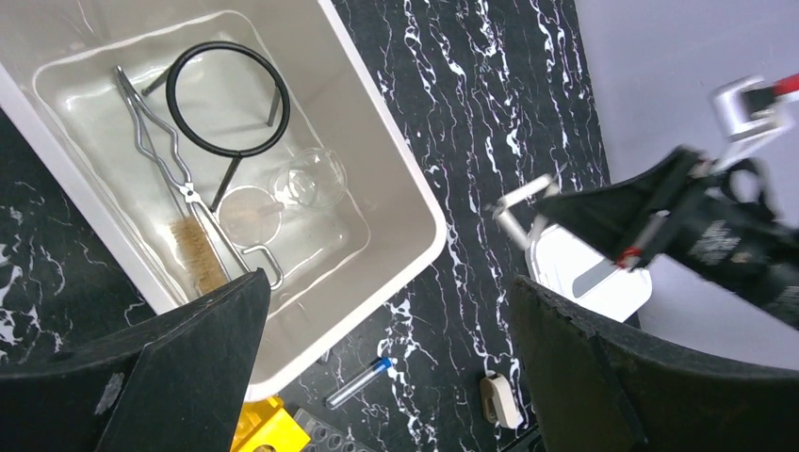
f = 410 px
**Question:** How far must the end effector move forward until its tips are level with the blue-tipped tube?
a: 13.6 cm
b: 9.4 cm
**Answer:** b

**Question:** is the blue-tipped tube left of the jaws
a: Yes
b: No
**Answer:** a

